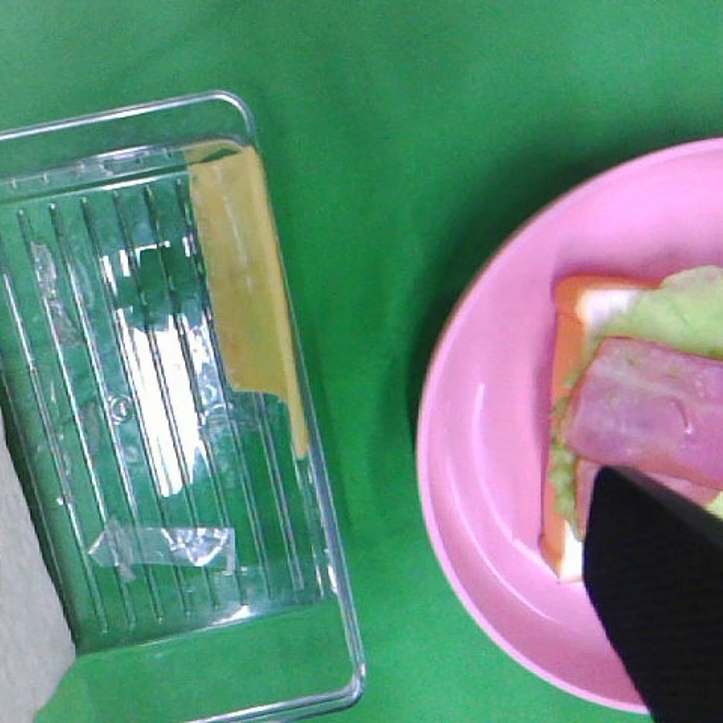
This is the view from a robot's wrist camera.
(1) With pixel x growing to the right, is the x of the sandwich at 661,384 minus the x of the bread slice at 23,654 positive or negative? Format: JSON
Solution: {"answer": "positive"}
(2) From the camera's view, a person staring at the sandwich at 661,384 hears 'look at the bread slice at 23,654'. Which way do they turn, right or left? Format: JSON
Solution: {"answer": "left"}
